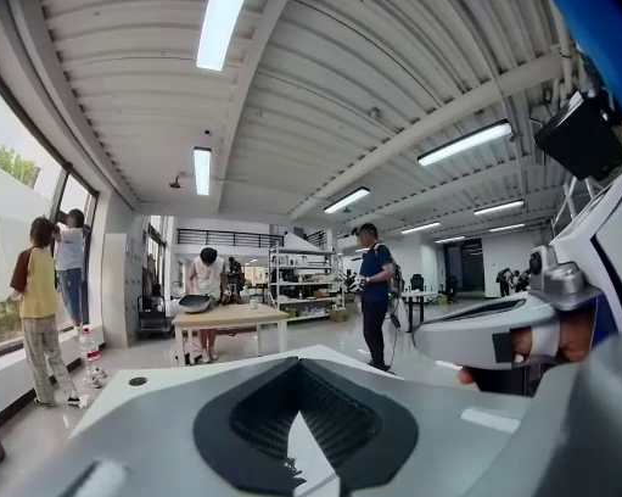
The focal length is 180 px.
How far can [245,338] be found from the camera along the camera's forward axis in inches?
122.61

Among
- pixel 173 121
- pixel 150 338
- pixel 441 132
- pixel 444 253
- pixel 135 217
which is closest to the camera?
pixel 173 121

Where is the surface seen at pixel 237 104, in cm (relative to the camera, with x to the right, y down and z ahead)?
(-66.8, -142.2, 148.1)

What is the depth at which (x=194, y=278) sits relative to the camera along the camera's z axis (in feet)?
6.57

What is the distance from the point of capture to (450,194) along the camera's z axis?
374.9cm

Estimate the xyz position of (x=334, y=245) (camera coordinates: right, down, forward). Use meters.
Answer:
(0.659, -0.093, 5.233)

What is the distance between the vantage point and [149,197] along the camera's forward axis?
310.4cm

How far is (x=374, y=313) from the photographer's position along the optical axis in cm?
170.1

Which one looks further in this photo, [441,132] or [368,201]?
[368,201]

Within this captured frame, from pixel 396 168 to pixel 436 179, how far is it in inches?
39.55

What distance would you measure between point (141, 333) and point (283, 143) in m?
4.05

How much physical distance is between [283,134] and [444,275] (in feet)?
20.97

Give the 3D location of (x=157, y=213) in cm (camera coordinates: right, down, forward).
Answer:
(-342.8, -88.1, 336.2)

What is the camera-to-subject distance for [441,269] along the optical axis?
553.2 cm

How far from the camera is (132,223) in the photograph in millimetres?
2990

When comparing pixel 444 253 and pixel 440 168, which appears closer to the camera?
pixel 440 168

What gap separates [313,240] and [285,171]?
2967 millimetres

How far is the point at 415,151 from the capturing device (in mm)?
2497

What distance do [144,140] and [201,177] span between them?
0.95 meters

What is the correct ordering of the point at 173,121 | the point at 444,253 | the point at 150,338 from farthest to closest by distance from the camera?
the point at 444,253, the point at 150,338, the point at 173,121

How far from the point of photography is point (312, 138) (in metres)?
2.29

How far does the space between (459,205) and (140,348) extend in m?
7.58

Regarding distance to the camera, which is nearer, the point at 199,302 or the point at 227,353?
the point at 199,302
